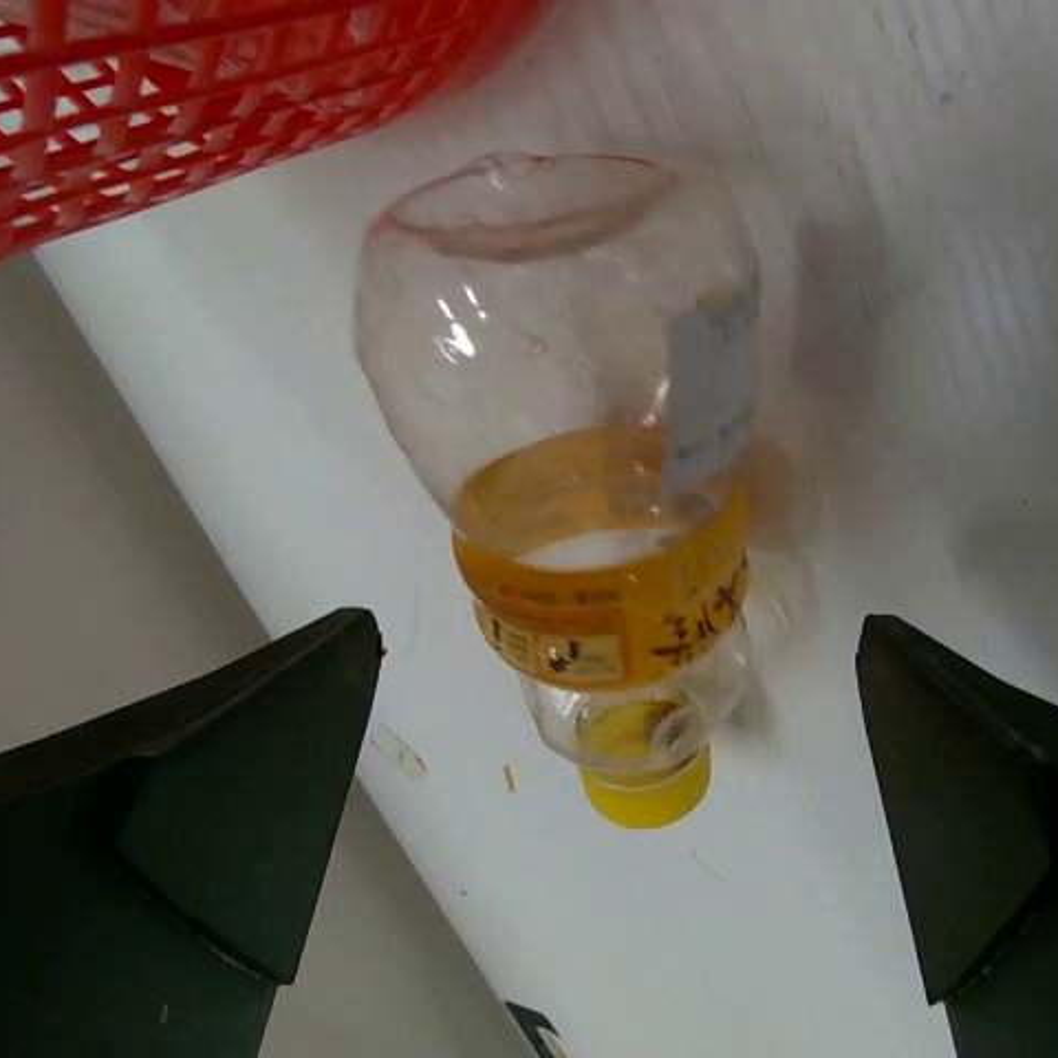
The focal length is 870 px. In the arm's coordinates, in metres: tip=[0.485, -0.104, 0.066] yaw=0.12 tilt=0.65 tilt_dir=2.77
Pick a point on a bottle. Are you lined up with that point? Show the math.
Bottle: pixel (580, 571)
Going straight down, the gripper lands at: (613, 634)
Error right in the image ~ -0.004 m
Error up in the image ~ 0.014 m
Image right, in the arm's axes = (cos(yaw), sin(yaw)) = (cos(0.12), sin(0.12)) = (0.993, 0.120)
Image up, in the arm's axes = (-sin(yaw), cos(yaw)) = (-0.120, 0.993)
Move = error right * image right + error up * image up = -0.004 * (0.993, 0.120) + 0.014 * (-0.120, 0.993) = (-0.006, 0.013) m
New position = tip + move = (0.485, -0.104) + (-0.006, 0.013) = (0.479, -0.091) m
Distance to move = sqrt((-0.006)**2 + 0.013**2) = 0.014 m
Lined up (within 0.02 m)? 0.014 < 0.02, so yes
